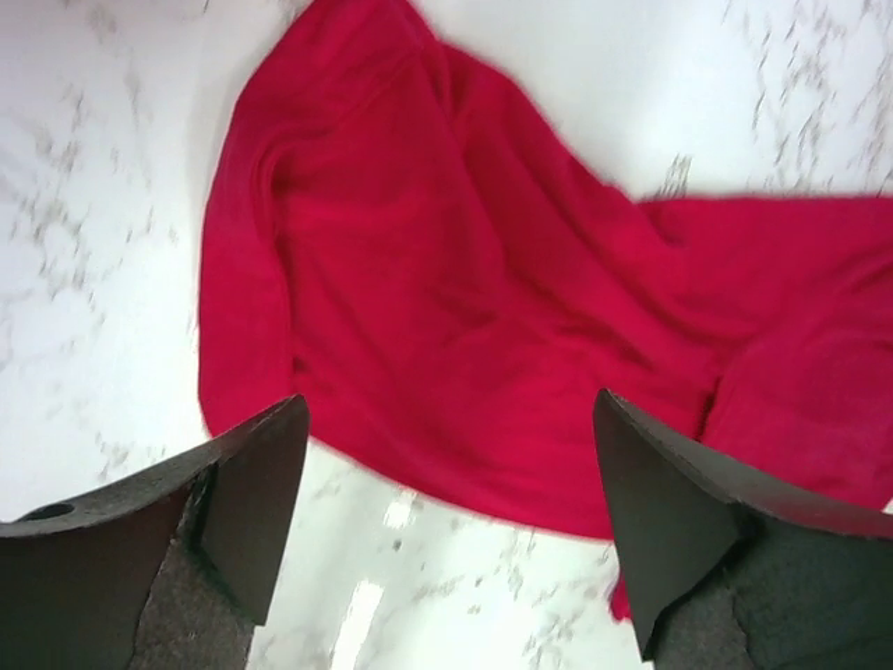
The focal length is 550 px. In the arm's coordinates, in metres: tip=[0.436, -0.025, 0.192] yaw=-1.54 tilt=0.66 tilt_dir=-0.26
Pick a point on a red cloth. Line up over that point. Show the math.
Red cloth: pixel (420, 268)
Going straight down, the gripper lands at: (384, 295)
Error right in the image ≈ 0.021 m
Error up in the image ≈ 0.015 m
Image right, in the arm's axes = (cos(yaw), sin(yaw)) = (cos(-1.54), sin(-1.54)) = (0.031, -1.000)
Image up, in the arm's axes = (-sin(yaw), cos(yaw)) = (1.000, 0.031)
Move = error right × image right + error up × image up = 0.021 × (0.031, -1.000) + 0.015 × (1.000, 0.031) = (0.016, -0.021) m
Goal = tip + move = (0.436, -0.025) + (0.016, -0.021) = (0.452, -0.046) m
Distance to move = √(0.016² + (-0.021)²) = 0.026 m
Lined up already (within 0.02 m)? 0.026 ≥ 0.02, so no
